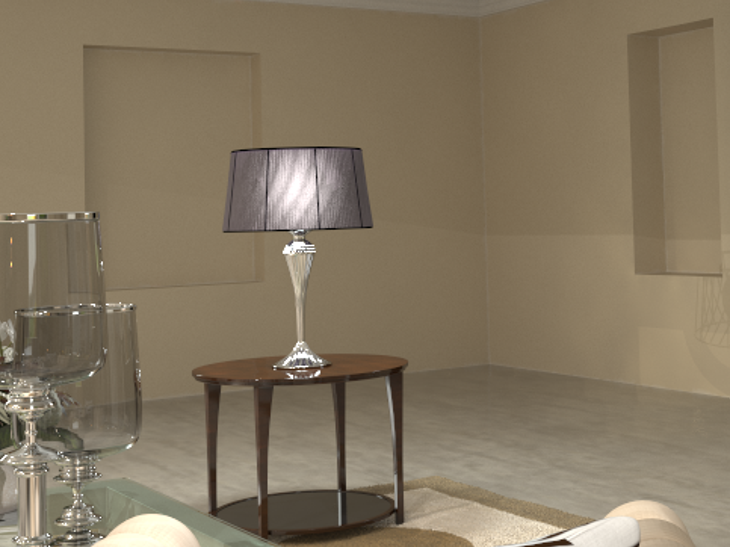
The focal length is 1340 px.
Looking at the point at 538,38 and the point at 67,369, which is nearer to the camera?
the point at 67,369

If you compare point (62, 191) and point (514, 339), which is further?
point (514, 339)

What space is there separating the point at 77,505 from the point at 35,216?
0.65 metres

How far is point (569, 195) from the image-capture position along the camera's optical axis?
782 centimetres

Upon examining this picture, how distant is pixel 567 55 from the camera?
7758 millimetres

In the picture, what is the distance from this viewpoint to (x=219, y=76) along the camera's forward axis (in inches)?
311

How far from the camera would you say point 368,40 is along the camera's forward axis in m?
8.19

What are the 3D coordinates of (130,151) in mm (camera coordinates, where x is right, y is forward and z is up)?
(-1305, 7664, 688)

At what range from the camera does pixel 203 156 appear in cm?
786

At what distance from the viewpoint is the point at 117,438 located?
2.58 m

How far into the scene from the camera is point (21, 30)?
7.22 m

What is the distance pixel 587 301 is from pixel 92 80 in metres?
3.05

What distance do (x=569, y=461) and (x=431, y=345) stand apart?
3258mm

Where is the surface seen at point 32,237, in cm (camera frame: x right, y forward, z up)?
(-54, 228, 6)

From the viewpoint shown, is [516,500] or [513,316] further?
[513,316]

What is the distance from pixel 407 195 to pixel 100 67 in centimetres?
201

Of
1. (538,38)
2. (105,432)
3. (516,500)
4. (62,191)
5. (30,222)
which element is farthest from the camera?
(538,38)

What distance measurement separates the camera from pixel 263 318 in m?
7.92

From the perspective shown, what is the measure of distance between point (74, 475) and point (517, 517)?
6.53ft

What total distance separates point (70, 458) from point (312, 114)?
562cm

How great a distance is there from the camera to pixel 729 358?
6703mm

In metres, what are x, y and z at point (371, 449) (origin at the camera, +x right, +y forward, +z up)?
(0.03, 5.72, -0.73)

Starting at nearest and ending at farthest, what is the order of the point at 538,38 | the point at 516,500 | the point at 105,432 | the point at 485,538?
the point at 105,432 < the point at 485,538 < the point at 516,500 < the point at 538,38
